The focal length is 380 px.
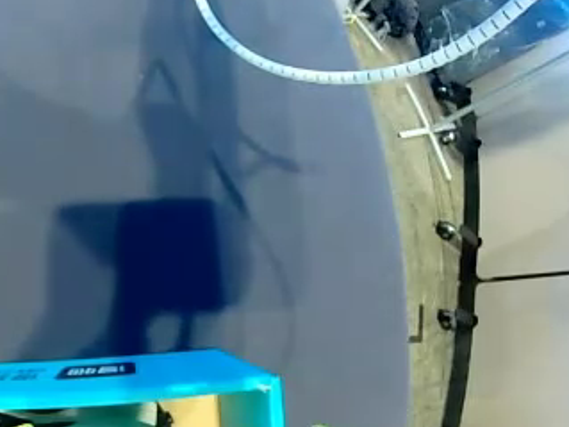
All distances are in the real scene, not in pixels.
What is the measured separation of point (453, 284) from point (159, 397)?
1.60 metres

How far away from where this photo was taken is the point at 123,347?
0.30 m

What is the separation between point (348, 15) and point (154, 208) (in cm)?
172.1

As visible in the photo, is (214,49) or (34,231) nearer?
(34,231)

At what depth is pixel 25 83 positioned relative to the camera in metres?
0.32

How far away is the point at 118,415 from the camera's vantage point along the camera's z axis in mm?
238

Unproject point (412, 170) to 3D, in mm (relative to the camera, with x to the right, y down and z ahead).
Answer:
(567, -201, 1583)

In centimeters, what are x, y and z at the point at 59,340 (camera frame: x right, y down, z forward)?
(-19.5, 10.8, 27.4)

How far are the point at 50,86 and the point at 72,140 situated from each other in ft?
0.24

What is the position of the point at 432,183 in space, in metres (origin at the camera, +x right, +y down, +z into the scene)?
(0.677, -0.159, 1.622)

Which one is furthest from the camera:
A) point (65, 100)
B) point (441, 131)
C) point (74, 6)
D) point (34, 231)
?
point (441, 131)

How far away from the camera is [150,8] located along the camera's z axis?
0.40 m

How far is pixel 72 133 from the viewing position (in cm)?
32.4

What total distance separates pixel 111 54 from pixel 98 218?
19.2 centimetres

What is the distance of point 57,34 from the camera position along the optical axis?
0.34 metres

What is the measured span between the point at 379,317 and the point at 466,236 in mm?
1291

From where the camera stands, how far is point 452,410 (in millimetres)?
1345

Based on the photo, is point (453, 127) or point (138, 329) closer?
point (138, 329)

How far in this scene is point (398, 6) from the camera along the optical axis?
1.71m

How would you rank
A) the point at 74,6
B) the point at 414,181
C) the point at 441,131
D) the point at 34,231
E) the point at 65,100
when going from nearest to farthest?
the point at 34,231 < the point at 65,100 < the point at 74,6 < the point at 414,181 < the point at 441,131

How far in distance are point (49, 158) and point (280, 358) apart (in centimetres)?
30.2

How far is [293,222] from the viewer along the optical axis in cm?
39.3
